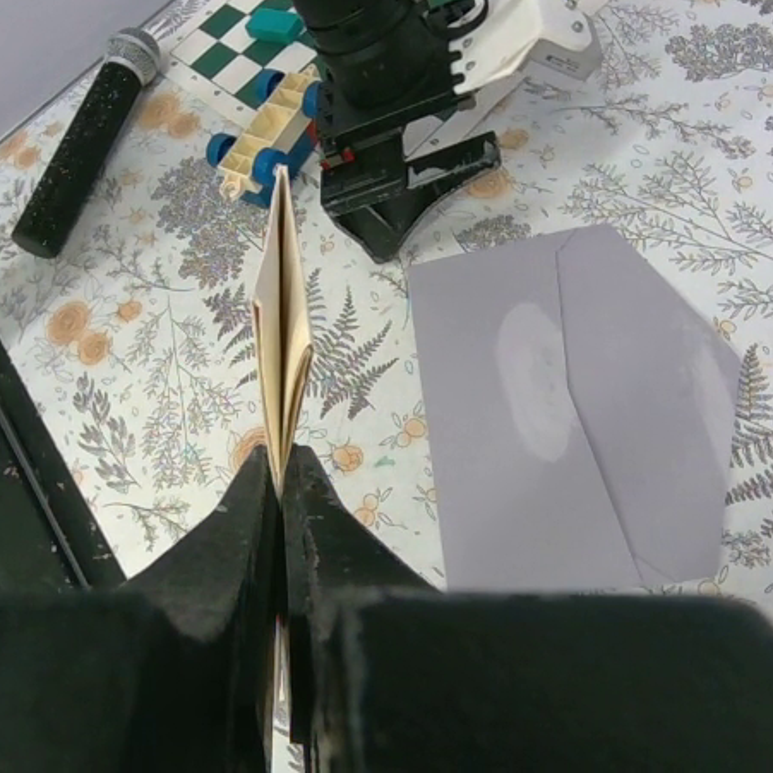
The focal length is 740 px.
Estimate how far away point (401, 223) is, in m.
0.451
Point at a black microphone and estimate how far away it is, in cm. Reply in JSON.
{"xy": [131, 62], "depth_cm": 66.0}
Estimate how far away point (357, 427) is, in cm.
45.5
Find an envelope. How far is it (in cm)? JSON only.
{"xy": [580, 371], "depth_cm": 42.0}
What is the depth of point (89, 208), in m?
0.641
